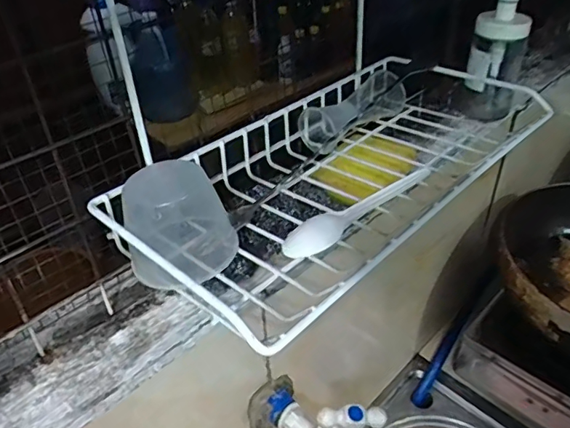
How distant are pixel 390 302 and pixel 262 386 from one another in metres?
0.331

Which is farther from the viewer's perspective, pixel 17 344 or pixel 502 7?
pixel 502 7

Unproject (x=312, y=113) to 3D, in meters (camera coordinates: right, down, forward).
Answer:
(0.025, -0.090, 0.464)

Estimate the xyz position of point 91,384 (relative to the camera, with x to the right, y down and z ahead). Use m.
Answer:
(-0.132, 0.117, 0.355)

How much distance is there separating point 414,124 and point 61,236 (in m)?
0.343

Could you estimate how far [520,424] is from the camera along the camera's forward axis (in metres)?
0.688

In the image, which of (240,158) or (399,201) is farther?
(240,158)

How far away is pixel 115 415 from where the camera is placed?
1.104 feet

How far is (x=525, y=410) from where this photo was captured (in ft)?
2.180

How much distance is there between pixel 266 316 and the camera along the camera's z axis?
427 millimetres

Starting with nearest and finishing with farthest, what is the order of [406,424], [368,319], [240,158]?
[240,158] → [406,424] → [368,319]

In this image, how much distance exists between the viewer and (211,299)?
10.58 inches

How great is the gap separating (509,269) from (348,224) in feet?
1.112

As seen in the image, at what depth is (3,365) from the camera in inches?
14.66

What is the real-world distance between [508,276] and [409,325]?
7.19 inches

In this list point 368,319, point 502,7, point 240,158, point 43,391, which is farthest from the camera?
point 368,319

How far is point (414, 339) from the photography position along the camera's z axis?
776 mm

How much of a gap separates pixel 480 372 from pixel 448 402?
72 mm

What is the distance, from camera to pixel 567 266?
2.246 feet

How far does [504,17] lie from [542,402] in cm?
46.6

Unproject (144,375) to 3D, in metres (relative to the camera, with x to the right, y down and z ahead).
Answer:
(-0.095, 0.108, 0.349)

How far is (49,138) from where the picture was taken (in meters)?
0.327

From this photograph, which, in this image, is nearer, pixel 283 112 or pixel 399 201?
pixel 399 201
